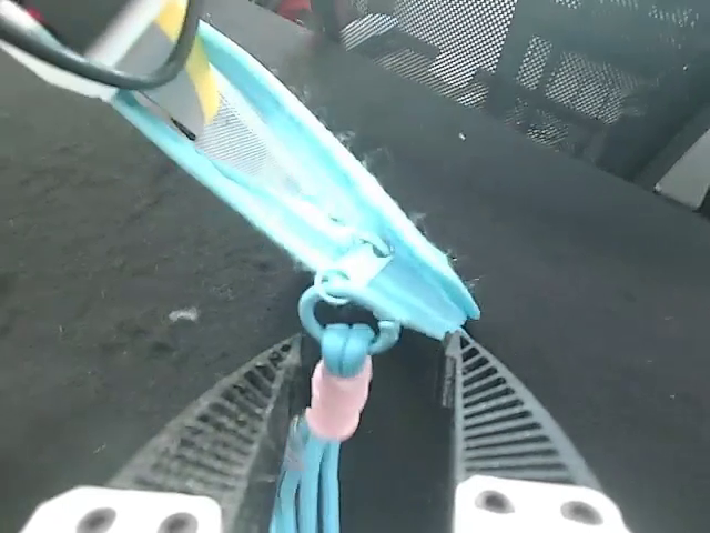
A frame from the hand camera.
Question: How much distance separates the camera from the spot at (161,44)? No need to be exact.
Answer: Its depth is about 13 cm.

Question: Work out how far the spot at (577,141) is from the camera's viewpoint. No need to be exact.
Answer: Maybe 51 cm.

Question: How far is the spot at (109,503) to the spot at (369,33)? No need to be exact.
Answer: Around 56 cm, point to point.

